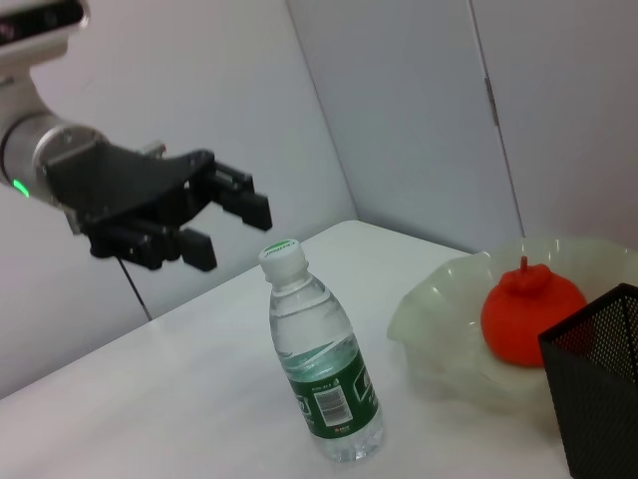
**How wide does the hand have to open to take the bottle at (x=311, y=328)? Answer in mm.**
around 56 mm

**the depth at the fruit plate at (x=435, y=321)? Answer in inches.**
around 21.8 in

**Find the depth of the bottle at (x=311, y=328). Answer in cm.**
around 43.0 cm

